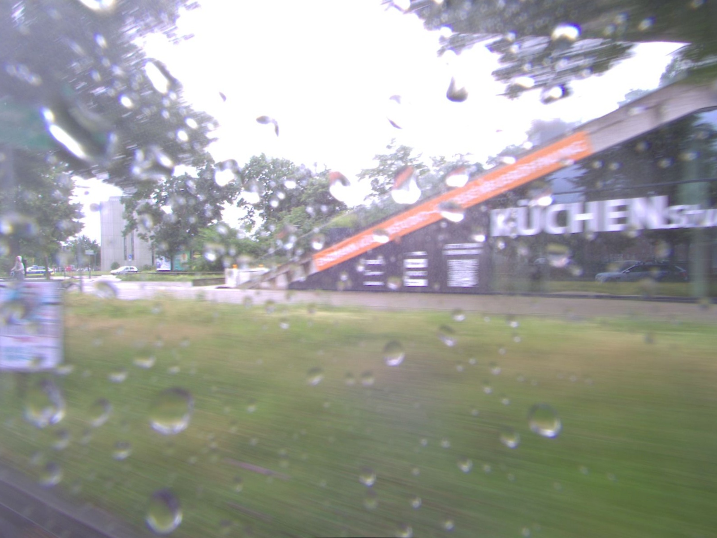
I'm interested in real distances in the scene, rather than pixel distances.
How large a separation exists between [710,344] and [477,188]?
10978 millimetres

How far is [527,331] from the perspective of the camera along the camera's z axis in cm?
713

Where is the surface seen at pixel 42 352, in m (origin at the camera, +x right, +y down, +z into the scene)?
(-3.20, 0.82, 4.47)

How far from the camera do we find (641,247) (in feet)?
43.8

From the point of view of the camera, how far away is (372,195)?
51687mm

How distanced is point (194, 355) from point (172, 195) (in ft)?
191

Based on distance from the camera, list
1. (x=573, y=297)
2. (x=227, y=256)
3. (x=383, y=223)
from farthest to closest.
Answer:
(x=227, y=256), (x=383, y=223), (x=573, y=297)

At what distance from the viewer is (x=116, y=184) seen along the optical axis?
23.7ft

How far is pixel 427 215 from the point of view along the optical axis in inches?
684

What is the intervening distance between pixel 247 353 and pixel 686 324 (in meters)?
7.21

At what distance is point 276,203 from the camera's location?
2424 inches

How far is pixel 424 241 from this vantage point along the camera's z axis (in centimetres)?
1753

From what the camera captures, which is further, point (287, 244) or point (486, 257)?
point (287, 244)

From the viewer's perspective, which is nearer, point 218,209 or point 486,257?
point 486,257

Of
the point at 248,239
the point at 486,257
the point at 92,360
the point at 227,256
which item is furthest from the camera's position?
the point at 248,239

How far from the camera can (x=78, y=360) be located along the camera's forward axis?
5.87m

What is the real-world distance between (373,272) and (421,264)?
2327 millimetres

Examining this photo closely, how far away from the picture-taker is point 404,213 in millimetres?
17965

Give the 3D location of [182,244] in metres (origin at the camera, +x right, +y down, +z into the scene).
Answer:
(-23.63, -3.21, 59.28)

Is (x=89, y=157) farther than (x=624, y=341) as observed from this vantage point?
Yes

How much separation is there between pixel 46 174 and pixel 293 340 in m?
5.60

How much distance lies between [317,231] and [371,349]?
4370cm

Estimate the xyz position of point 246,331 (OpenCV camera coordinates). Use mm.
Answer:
(-1938, 1046, 7631)
